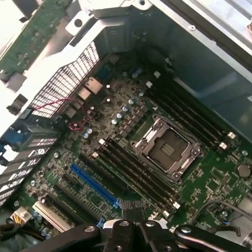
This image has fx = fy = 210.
In this picture, how far from the camera is the spot at <235, 38> (inches)? Answer: 14.5
How far is the spot at <183, 221> from where the picture was taken (inches)? Answer: 12.8
For this image, determine the depth of the socket at pixel <168, 150>. In inches, please. Answer: 13.0
At what distance from the camera does the spot at <250, 212> appear (inches)? Answer: 13.5
